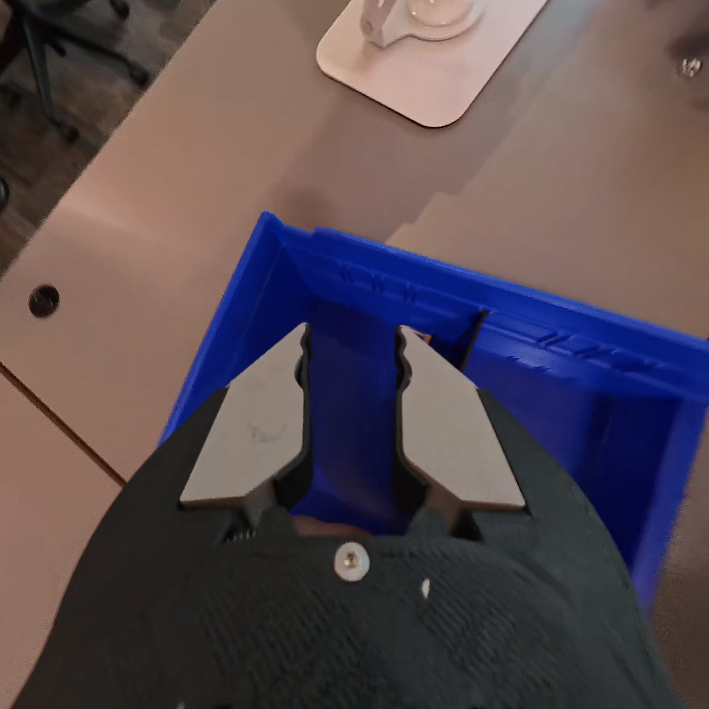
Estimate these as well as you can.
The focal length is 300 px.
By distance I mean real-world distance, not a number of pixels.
(1) I'm wondering how far the point at x=602, y=375 is from the point at x=84, y=253.
Solution: 479 millimetres
(2) Give me the depth of the point at x=602, y=375.
Solution: 204 millimetres
(3) Can you tell if the point at x=423, y=42 is more than 100 millimetres away from the camera?
Solution: yes
(4) Which is further off, the point at x=84, y=253 or the point at x=493, y=185?
Solution: the point at x=84, y=253
(5) Less than 400 millimetres from the camera: is that where the point at x=561, y=170 is?
Solution: yes
(6) Distance of the point at x=672, y=442 from the lens?
Solution: 185 millimetres
(7) I'd like the distance from the camera to the point at x=186, y=353.
Solution: 282 millimetres
